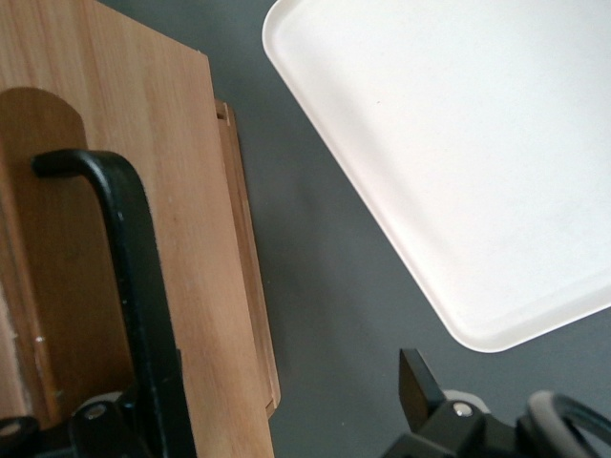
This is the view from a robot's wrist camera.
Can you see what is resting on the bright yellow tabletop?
The tabletop is dark grey, not yellow.
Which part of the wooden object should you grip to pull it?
Its black handle.
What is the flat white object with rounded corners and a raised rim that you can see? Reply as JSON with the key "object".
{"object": "tray"}
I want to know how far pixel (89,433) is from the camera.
3.5 inches
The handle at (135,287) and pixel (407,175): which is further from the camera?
pixel (407,175)
